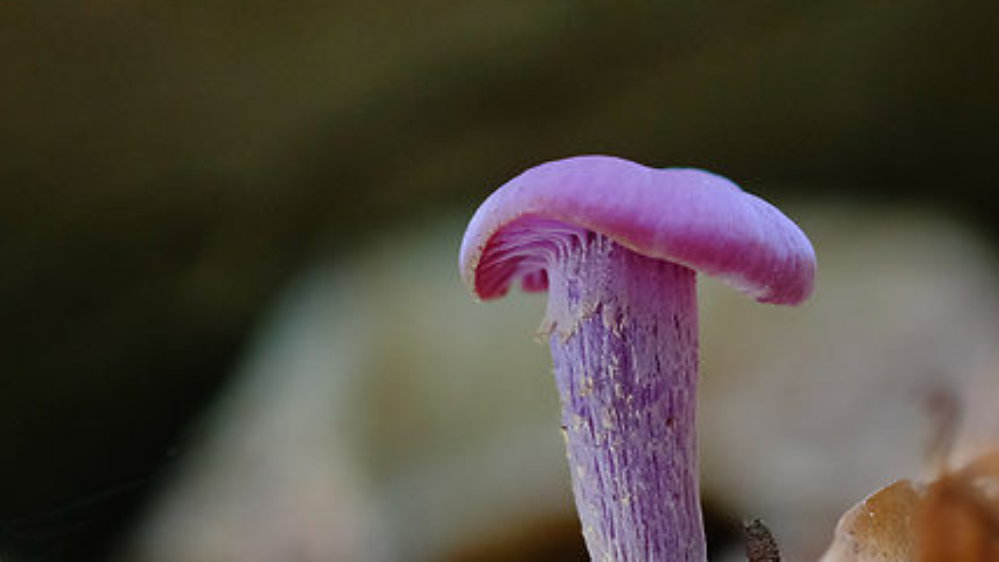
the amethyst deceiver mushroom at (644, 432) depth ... 15.9 cm
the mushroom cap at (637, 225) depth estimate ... 14.4 cm
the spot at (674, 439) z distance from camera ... 16.0 cm
